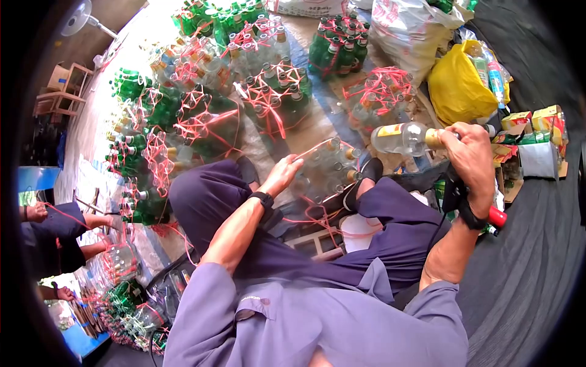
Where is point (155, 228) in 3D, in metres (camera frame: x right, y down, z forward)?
(-0.820, 0.245, 0.764)

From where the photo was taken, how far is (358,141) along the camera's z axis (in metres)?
0.79

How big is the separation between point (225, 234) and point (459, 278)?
1.485 feet

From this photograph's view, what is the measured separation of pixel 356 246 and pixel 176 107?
3.214ft

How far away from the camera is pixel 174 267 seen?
766 mm

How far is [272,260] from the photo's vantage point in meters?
0.44

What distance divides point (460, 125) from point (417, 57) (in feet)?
2.28

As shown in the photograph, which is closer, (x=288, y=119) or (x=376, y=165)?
(x=288, y=119)

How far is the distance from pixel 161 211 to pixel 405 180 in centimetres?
114.1

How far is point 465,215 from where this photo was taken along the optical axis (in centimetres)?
21.0

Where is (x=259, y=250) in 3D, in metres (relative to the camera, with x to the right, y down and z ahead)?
(-0.113, 0.164, 0.430)

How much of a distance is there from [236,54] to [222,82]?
17.1cm

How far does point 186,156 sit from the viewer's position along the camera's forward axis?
655 mm

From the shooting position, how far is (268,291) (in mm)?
308

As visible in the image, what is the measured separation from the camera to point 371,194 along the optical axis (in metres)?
0.62

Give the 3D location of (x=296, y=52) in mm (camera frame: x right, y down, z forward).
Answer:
(-44, -632, 751)

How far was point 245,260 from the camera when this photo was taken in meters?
0.41

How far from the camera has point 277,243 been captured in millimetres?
462

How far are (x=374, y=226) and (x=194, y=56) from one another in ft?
3.43
